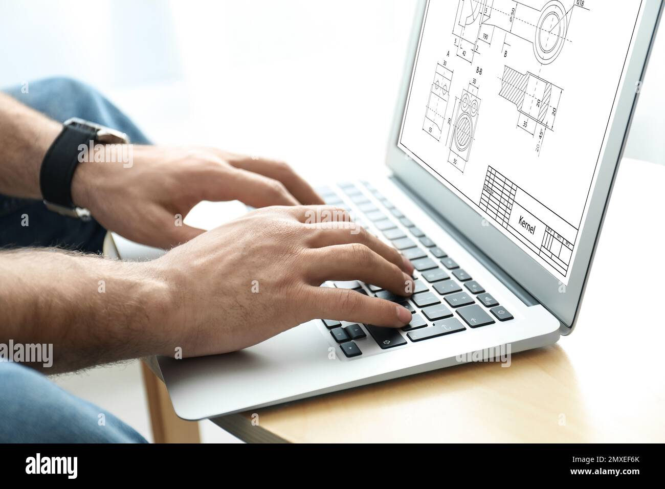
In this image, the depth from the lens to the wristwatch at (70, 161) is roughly 0.614 meters.
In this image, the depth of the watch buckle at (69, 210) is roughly 0.616 meters.
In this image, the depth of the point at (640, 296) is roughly 0.513 meters.
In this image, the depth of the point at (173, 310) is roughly 0.469 meters.
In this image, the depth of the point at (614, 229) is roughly 0.572 meters.
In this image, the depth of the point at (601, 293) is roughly 0.518 meters.
